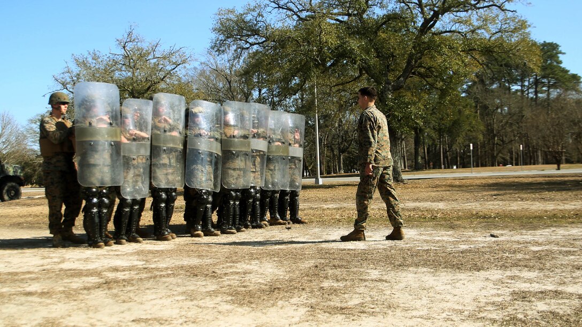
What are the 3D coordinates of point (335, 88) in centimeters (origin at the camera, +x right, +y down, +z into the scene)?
(234, -391, 2897)

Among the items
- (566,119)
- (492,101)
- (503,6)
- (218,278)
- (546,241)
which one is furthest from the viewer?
(492,101)

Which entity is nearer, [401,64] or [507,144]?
[401,64]

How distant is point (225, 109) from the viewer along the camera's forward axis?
10141mm

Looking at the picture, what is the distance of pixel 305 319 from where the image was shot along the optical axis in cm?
412

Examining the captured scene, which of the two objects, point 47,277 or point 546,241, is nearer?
point 47,277

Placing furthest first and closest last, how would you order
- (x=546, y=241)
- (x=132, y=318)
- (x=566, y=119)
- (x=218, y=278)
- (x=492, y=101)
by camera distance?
(x=492, y=101), (x=566, y=119), (x=546, y=241), (x=218, y=278), (x=132, y=318)

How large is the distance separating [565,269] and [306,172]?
229ft

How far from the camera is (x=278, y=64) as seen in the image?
26094mm

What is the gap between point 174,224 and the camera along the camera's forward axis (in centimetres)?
1219

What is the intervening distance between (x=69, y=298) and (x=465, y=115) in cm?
6191

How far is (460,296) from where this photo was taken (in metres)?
4.71

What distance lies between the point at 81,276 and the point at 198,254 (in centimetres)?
185

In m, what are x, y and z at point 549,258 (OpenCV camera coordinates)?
(2.96, 1.09, 6.34)

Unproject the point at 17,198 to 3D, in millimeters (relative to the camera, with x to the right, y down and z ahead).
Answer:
(-14394, 1843, 29078)

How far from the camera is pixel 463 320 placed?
13.2ft

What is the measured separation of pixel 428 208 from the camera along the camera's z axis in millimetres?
14594

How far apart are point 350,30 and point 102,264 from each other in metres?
21.4

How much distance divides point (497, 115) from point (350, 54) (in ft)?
169

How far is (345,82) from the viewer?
28234mm

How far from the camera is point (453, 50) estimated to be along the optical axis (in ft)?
81.4

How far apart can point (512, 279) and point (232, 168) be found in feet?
19.0

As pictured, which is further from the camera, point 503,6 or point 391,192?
point 503,6
